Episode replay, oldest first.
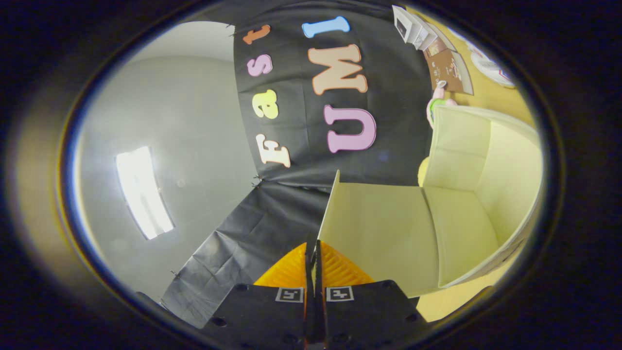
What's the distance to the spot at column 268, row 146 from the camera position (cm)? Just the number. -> 115.0
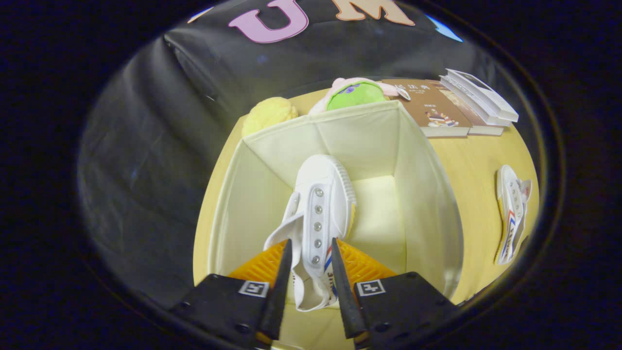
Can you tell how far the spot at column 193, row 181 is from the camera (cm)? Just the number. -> 55.4
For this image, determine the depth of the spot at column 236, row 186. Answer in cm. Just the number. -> 16.3
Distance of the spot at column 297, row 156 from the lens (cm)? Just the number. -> 21.3
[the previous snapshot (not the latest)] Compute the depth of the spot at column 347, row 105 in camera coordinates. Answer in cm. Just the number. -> 78.4
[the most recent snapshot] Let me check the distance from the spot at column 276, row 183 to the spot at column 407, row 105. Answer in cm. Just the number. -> 35.8
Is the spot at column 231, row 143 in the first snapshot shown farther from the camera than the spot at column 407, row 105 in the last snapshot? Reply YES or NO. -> YES
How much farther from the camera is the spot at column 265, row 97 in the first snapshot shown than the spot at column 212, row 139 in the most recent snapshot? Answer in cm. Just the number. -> 28.5
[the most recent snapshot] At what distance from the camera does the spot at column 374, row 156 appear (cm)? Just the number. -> 21.5
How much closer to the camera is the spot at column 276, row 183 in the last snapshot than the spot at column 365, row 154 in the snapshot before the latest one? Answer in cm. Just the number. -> 68.3
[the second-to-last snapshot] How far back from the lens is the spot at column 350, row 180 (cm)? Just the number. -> 107.3
